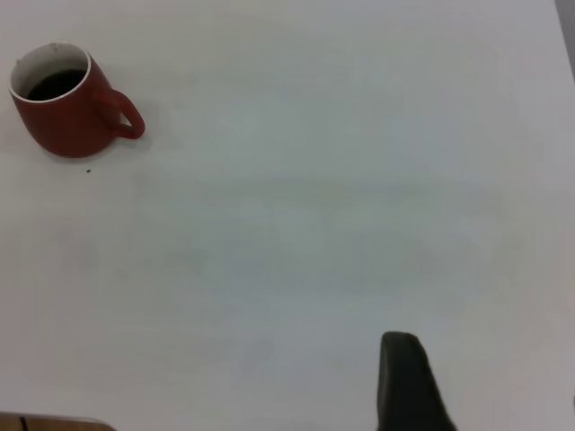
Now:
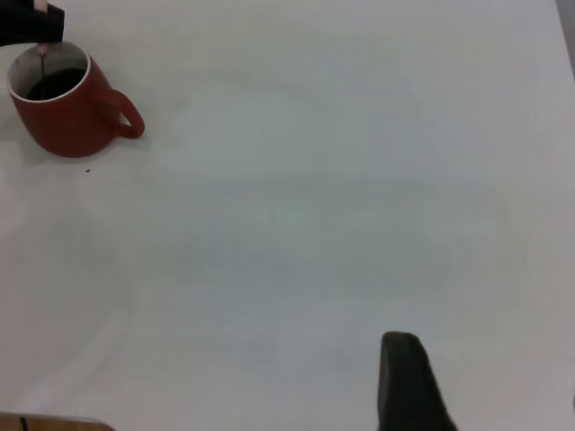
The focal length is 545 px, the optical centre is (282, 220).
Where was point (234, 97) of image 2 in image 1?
[234, 97]
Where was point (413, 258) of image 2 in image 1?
[413, 258]
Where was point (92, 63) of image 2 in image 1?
[93, 64]
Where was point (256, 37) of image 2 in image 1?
[256, 37]
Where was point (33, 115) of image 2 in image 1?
[34, 115]
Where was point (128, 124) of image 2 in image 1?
[129, 124]
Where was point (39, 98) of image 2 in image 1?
[39, 98]
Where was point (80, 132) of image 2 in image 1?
[80, 132]
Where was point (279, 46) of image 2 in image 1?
[279, 46]
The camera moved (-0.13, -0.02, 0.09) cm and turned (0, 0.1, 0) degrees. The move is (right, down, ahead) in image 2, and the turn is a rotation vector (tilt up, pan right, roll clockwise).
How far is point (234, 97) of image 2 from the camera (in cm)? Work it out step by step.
Same point in image 1: (234, 97)
Lens distortion: small
Corrected for the turn = (234, 97) rotated by (0, -0.1, 0) degrees = (233, 97)
Parallax in x = 233 - 234 = -1 px, too small to triangulate
Estimated depth ≈ 61.9 cm
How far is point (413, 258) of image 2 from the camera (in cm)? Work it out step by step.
Same point in image 1: (413, 258)
Lens distortion: small
Corrected for the turn = (413, 258) rotated by (0, -0.1, 0) degrees = (412, 258)
Parallax in x = 412 - 413 = -1 px, too small to triangulate
Estimated depth ≈ 51.8 cm
